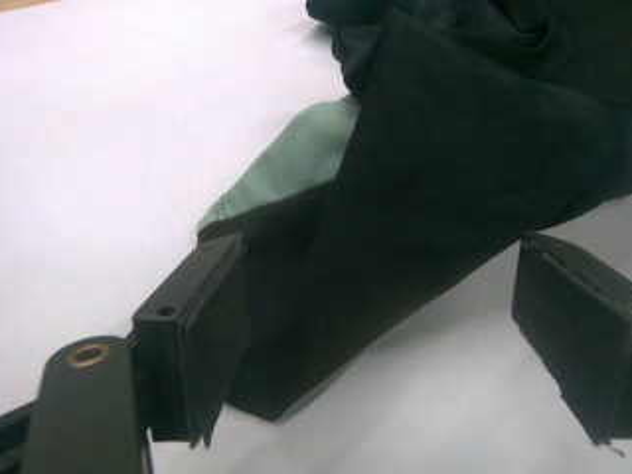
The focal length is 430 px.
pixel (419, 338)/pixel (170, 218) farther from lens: Pixel (170, 218).
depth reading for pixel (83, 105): 9.3 inches.
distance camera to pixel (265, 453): 4.7 inches.
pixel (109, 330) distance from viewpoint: 5.7 inches.
